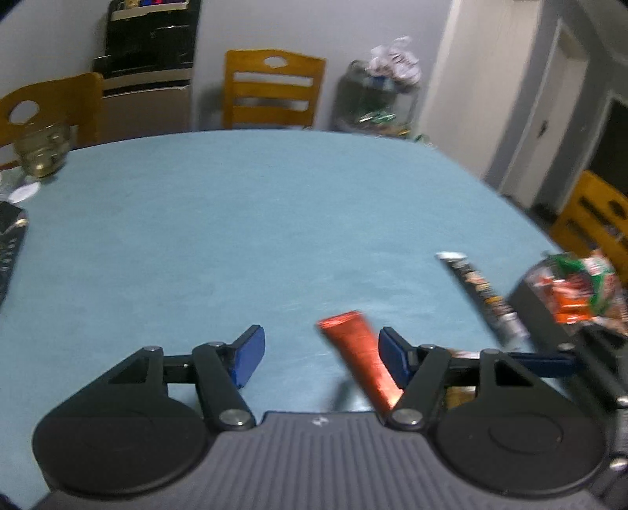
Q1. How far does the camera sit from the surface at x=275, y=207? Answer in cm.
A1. Its depth is about 32 cm.

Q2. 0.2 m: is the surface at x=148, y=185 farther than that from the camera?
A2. Yep.

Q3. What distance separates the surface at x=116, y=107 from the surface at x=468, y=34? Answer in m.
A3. About 2.02 m, straight-line.

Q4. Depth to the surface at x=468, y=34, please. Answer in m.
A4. Roughly 1.29 m from the viewpoint.

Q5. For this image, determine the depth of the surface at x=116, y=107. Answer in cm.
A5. About 69 cm from the camera.

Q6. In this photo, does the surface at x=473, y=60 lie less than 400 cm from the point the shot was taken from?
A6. Yep.

